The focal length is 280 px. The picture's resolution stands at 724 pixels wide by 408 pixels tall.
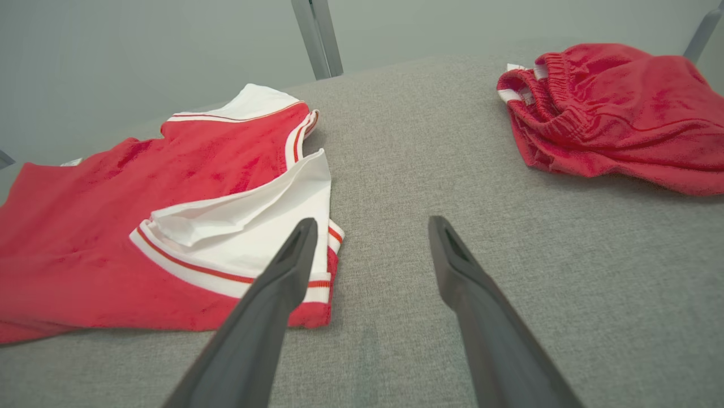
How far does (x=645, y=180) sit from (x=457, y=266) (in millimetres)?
205

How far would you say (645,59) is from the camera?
0.632 feet

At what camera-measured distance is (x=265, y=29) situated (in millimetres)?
577

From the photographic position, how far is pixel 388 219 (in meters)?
0.201

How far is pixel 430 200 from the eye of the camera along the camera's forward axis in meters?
0.205

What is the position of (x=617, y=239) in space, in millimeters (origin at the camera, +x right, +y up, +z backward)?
(159, -23, -167)

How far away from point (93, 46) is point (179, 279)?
680mm

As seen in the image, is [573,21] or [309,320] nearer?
[309,320]

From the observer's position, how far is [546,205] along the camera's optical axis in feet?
0.618

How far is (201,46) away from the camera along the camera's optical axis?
1.916ft

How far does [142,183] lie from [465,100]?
1.081 feet

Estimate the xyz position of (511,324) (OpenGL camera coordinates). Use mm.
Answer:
(35, -29, -65)

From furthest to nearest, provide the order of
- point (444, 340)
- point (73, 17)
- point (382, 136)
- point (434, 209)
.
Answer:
point (73, 17) > point (382, 136) > point (434, 209) > point (444, 340)

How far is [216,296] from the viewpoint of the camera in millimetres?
175

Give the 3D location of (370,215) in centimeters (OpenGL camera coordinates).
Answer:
(0.7, -0.9, -20.5)

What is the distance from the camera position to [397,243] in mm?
188

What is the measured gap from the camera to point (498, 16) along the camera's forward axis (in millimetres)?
601

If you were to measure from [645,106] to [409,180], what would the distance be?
0.558 ft

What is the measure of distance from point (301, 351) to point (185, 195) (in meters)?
0.167

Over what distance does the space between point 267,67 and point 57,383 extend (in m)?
0.633

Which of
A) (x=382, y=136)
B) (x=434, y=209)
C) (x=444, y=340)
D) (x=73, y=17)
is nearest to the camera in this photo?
(x=444, y=340)

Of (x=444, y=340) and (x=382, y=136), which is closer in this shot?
(x=444, y=340)

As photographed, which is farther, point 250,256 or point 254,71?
point 254,71
